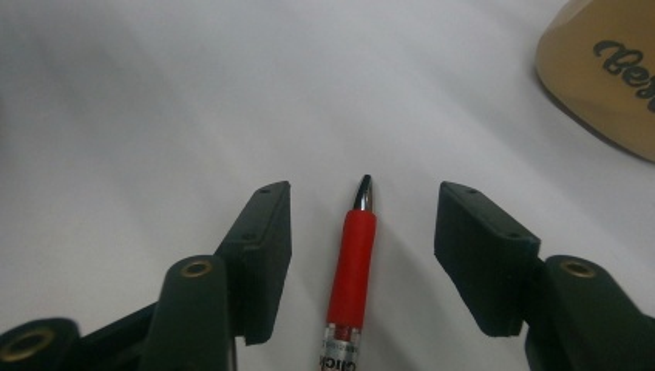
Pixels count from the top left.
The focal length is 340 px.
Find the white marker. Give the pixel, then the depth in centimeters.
no white marker in view

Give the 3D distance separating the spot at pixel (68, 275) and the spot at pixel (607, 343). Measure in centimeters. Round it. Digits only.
15

